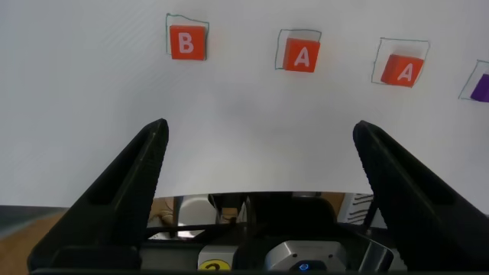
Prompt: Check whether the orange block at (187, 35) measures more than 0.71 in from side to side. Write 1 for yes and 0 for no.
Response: 1

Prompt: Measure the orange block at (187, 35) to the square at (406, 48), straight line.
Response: 0.229 m.

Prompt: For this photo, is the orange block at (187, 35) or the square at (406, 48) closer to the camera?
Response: The orange block.

